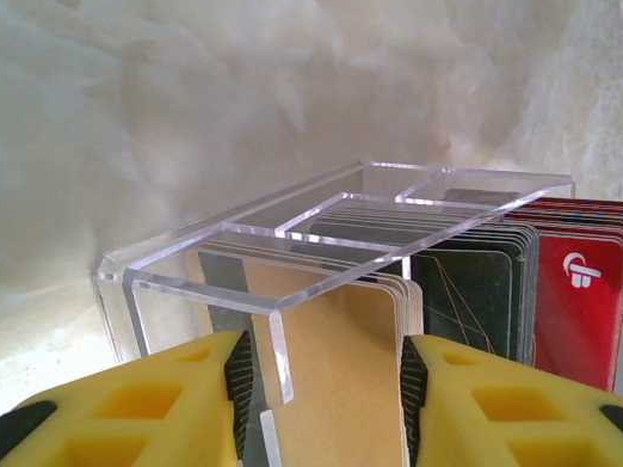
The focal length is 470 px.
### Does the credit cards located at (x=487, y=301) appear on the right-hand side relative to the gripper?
yep

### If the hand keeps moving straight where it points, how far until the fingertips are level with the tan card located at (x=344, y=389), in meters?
About 0.006m, forward only.

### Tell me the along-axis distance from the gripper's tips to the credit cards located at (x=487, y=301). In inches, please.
I'd say 0.8in.

